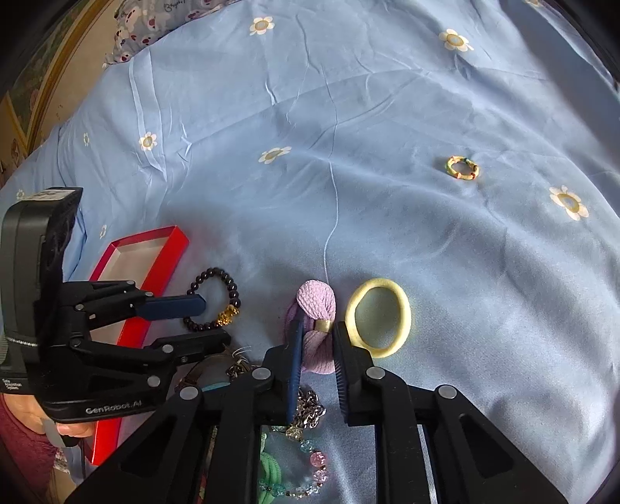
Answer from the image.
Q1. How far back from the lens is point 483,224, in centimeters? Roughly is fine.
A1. 12cm from the camera.

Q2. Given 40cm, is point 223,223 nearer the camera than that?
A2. Yes.

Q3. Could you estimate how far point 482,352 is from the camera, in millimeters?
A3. The depth is 87mm.

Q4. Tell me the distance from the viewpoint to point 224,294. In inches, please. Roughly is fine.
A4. It's 7in away.

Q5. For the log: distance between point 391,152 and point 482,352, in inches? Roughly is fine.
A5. ~8in

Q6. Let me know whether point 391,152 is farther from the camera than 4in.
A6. Yes.

